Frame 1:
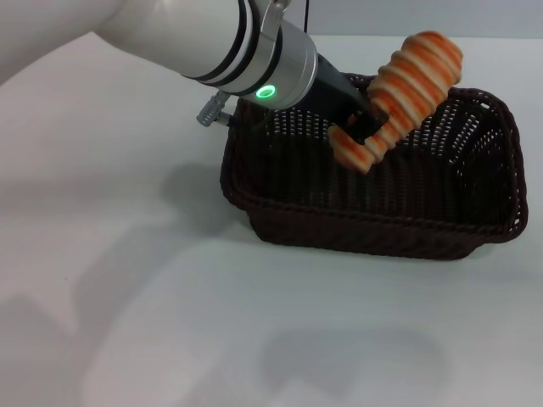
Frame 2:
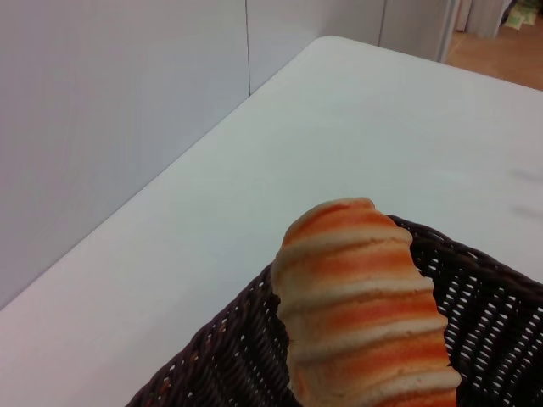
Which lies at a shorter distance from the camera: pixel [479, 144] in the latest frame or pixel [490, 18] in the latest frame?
Pixel [479, 144] in the latest frame.
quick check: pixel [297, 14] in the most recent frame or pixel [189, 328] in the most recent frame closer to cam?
Pixel [189, 328] in the most recent frame.
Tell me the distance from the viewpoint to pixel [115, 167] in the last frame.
46.6 centimeters.
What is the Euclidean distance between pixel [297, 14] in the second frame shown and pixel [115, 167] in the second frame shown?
31.6 centimeters.
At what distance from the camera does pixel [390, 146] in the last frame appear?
54.7 centimeters.
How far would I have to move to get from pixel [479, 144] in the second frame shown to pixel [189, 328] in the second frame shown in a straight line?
35.5 centimeters.
